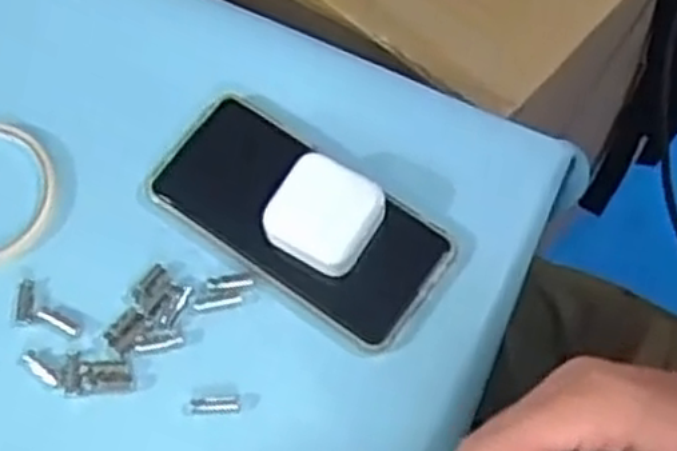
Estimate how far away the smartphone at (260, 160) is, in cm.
53.5
